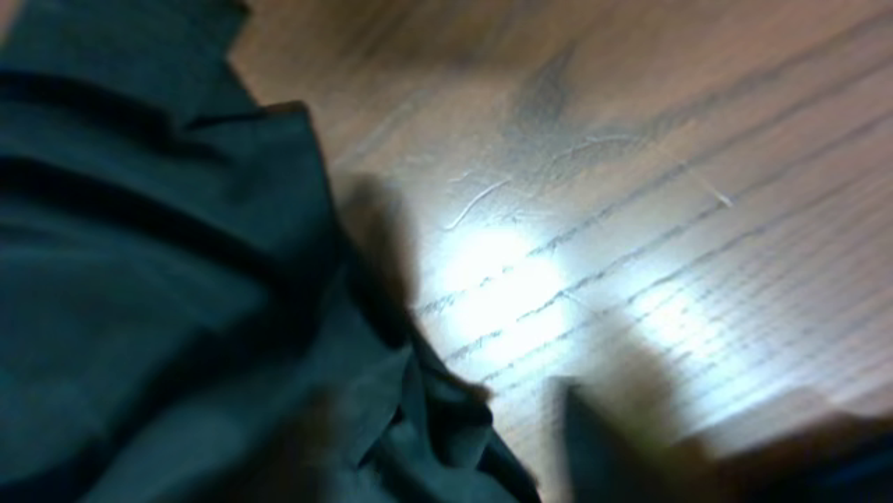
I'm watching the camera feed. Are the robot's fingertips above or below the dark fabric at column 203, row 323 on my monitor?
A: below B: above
A
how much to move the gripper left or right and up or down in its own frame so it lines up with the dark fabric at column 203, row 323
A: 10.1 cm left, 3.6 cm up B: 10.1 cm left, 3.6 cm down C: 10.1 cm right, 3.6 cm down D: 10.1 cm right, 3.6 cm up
B
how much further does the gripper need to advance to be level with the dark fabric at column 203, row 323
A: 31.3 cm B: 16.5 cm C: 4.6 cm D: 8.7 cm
D
